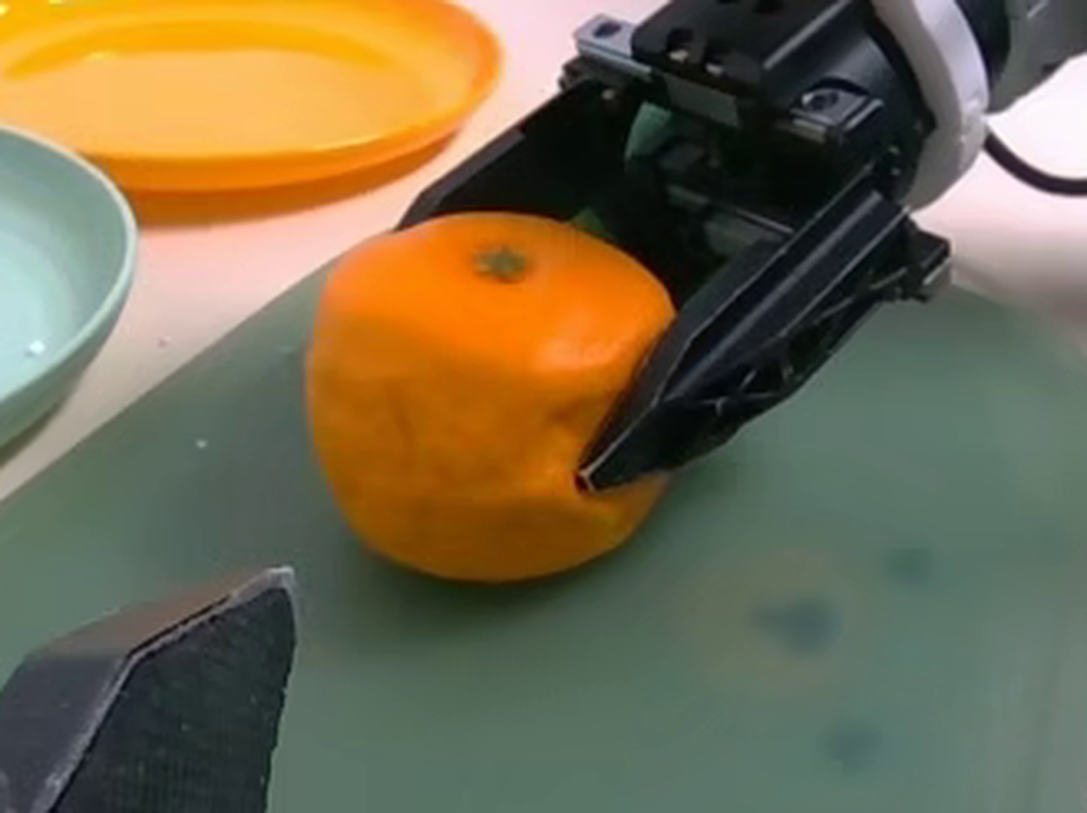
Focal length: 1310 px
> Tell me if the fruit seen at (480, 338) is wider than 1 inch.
Yes
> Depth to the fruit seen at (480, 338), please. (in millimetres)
About 210 millimetres
